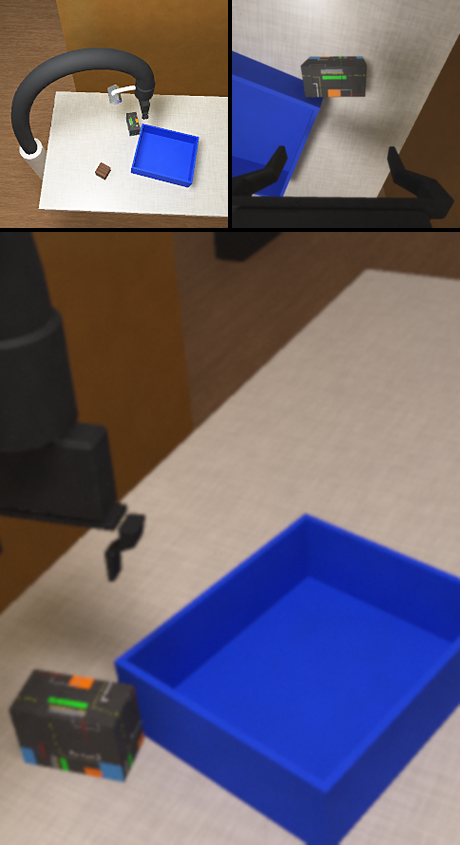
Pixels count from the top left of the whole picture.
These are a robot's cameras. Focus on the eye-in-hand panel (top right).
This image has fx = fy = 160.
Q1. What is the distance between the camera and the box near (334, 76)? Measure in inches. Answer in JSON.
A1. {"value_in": 7.6}

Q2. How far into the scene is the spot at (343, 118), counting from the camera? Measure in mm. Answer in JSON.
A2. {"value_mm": 293}

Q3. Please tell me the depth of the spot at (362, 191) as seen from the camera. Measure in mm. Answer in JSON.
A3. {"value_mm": 404}

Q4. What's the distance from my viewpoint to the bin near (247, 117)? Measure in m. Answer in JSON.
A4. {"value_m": 0.288}

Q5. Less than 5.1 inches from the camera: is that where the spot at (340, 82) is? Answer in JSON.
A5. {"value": false}

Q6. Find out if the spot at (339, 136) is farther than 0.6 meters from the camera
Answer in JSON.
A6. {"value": false}

